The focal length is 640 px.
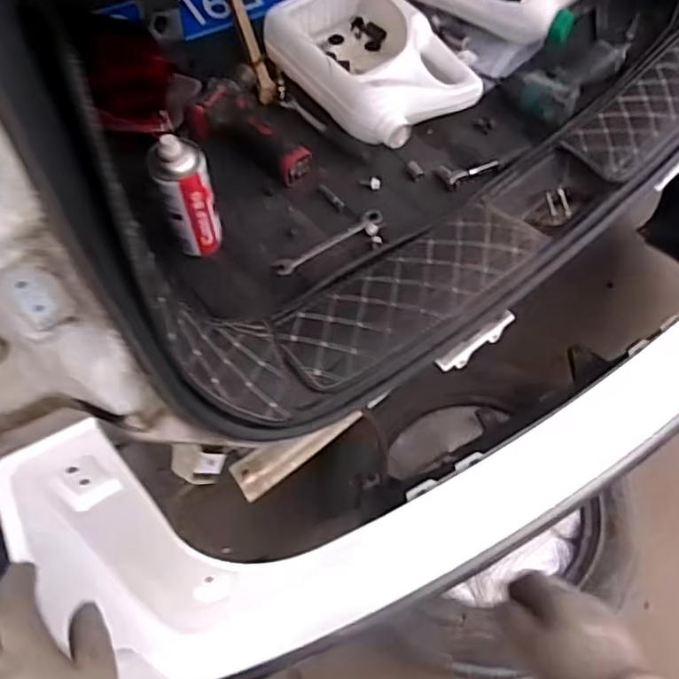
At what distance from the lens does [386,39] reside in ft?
3.43

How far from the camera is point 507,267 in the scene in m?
0.79

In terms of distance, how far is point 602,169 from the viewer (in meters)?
0.86

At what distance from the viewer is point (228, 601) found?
0.82 m

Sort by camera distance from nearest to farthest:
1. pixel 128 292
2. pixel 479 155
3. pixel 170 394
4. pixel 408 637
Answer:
pixel 128 292
pixel 170 394
pixel 479 155
pixel 408 637

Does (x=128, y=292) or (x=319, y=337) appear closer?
(x=128, y=292)

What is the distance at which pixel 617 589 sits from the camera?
109.7 centimetres

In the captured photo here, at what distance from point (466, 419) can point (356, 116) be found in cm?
65.0

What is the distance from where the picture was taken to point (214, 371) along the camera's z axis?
64.4 centimetres

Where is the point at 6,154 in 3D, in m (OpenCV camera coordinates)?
(-0.228, -0.127, 0.433)

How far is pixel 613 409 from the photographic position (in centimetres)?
98.3

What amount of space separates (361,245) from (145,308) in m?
0.38

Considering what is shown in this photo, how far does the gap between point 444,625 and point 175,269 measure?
753 mm

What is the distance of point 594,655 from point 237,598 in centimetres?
49.0

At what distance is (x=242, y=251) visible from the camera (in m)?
0.84

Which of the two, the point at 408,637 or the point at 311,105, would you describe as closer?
the point at 311,105

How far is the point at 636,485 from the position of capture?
148.0 centimetres

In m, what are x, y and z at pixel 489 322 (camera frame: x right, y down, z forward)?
(0.188, -0.023, 0.797)

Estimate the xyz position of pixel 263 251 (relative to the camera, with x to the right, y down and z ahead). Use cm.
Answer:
(-10.1, -11.8, 84.2)

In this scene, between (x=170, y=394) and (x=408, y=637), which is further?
(x=408, y=637)

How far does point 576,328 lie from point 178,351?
1422mm

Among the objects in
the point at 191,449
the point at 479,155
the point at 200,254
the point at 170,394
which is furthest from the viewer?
the point at 479,155

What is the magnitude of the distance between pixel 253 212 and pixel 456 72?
0.36m
